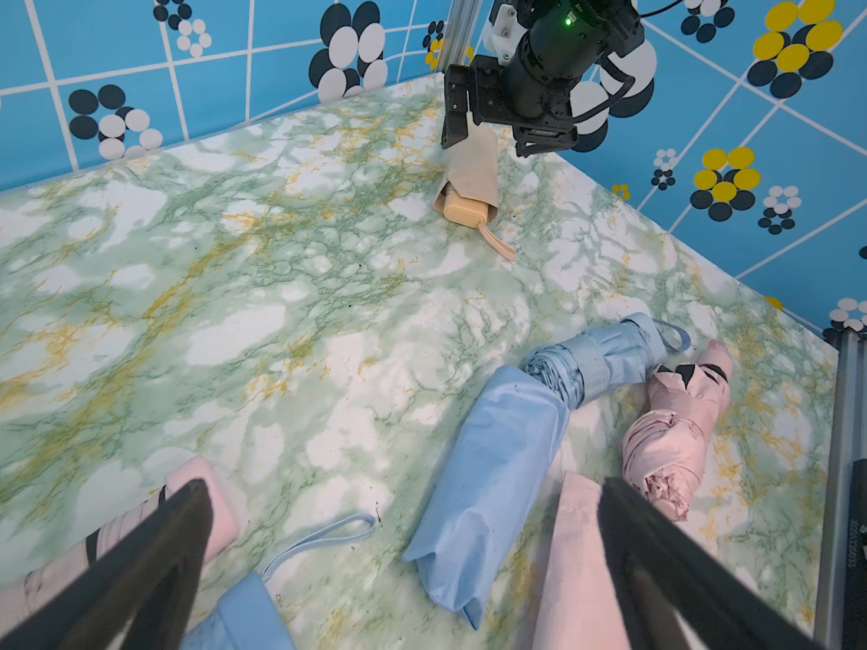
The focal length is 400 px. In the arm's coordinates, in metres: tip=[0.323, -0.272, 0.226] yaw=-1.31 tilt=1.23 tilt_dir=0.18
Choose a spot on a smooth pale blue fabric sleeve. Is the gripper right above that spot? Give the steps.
Smooth pale blue fabric sleeve: pixel (509, 437)
Spot straight below the gripper: (324, 602)
Error right in the image ~ 0.122 m
Error up in the image ~ 0.090 m
Image right, in the arm's axes = (cos(yaw), sin(yaw)) = (cos(-1.31), sin(-1.31)) = (0.258, -0.966)
Image up, in the arm's axes = (-sin(yaw), cos(yaw)) = (0.966, 0.258)
Move = error right * image right + error up * image up = 0.122 * (0.258, -0.966) + 0.090 * (0.966, 0.258) = (0.118, -0.095) m
Target = tip + move = (0.323, -0.272) + (0.118, -0.095) = (0.441, -0.367) m
Distance to move = sqrt(0.118**2 + (-0.095)**2) = 0.151 m
Lined up (within 0.02 m)? 0.151 >= 0.02, so no
